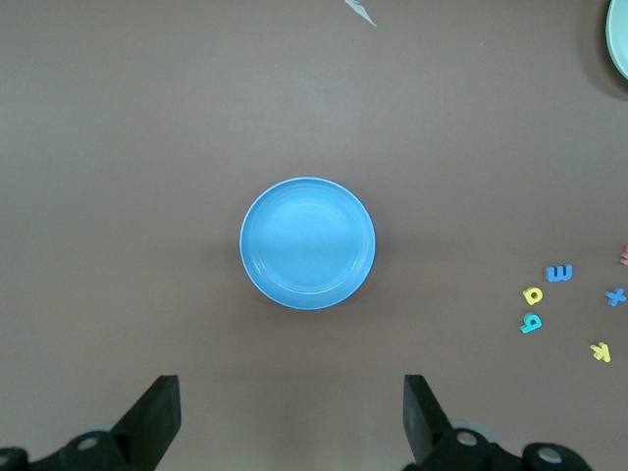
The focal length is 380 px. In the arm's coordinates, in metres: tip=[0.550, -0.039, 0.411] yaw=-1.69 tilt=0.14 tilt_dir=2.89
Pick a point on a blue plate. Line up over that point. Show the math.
Blue plate: pixel (308, 233)
Spot straight below the gripper: (314, 220)
Gap right in the image ≈ -0.010 m
Gap up in the image ≈ -0.019 m
Image right, in the arm's axes = (cos(yaw), sin(yaw)) = (cos(-1.69), sin(-1.69)) = (-0.119, -0.993)
Image up, in the arm's axes = (-sin(yaw), cos(yaw)) = (0.993, -0.119)
Move = gap right * image right + gap up * image up = -0.010 * (-0.119, -0.993) + (-0.019) * (0.993, -0.119) = (-0.018, 0.012) m
New position = tip + move = (0.550, -0.039) + (-0.018, 0.012) = (0.532, -0.027) m
Length of the move = sqrt((-0.018)^2 + 0.012^2) = 0.022 m
Lined up to begin with (within 0.02 m)? 0.022 >= 0.02, so no
